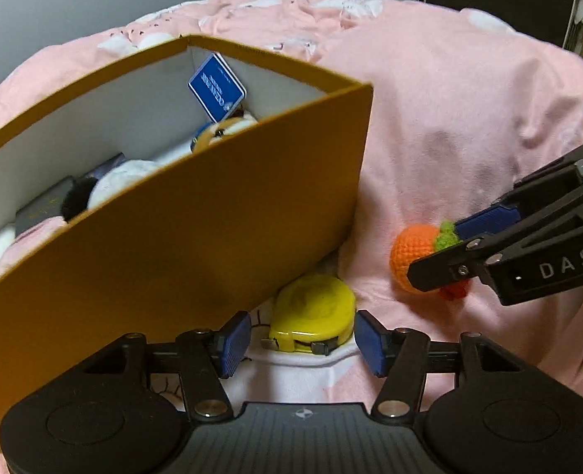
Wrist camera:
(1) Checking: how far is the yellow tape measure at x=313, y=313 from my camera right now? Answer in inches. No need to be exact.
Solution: 7 in
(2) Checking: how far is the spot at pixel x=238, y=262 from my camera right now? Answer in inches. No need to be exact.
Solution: 6 in
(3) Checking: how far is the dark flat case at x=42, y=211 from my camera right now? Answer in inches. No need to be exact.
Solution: 8 in
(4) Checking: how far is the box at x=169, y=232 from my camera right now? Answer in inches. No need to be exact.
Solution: 5 in
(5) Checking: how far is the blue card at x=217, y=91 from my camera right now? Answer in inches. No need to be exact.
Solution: 9 in
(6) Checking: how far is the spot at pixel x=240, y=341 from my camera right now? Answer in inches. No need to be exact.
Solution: 5 in
